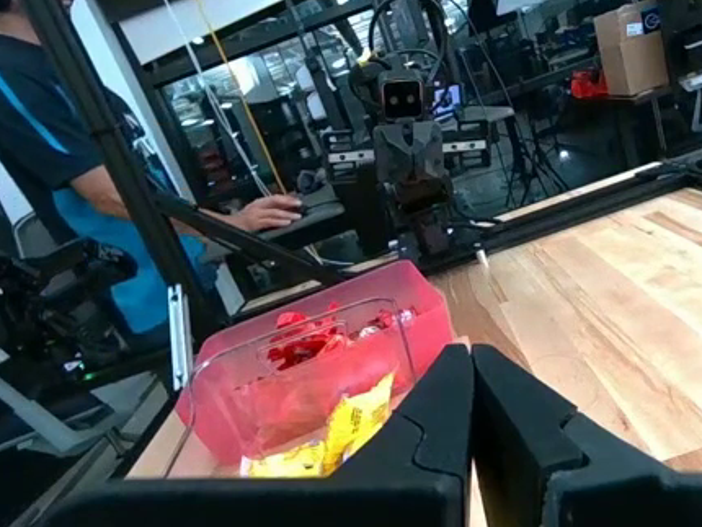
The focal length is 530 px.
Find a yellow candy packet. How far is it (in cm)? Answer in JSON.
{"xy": [361, 411], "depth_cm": 36.4}
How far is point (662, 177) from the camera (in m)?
0.773
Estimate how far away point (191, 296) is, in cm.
75.4
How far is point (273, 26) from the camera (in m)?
3.429
